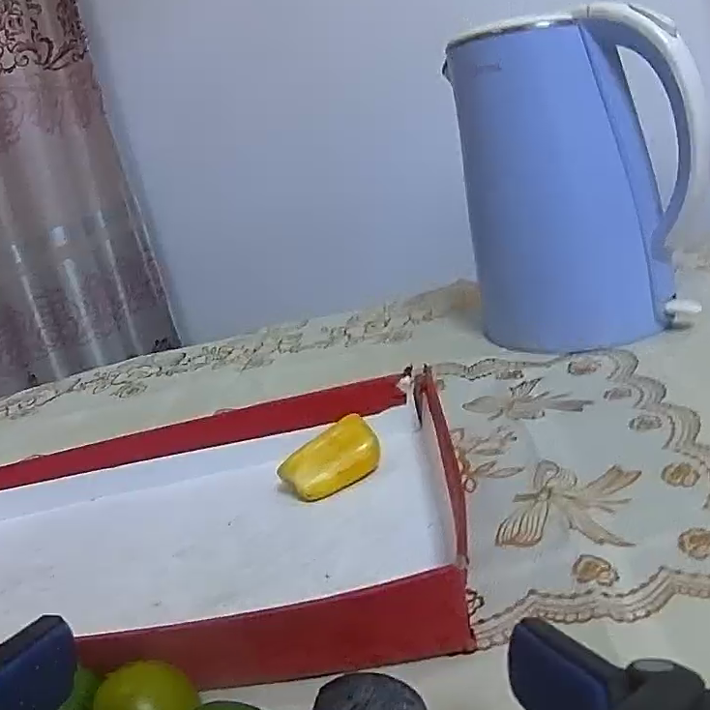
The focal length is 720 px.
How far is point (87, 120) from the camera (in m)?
1.352
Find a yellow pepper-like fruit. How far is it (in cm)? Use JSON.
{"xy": [342, 453], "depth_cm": 35.1}
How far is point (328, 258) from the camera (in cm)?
132.1
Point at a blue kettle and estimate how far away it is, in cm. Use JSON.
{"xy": [568, 221], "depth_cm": 43.6}
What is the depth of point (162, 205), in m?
1.417
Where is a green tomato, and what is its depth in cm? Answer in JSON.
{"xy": [144, 702], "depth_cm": 21.0}
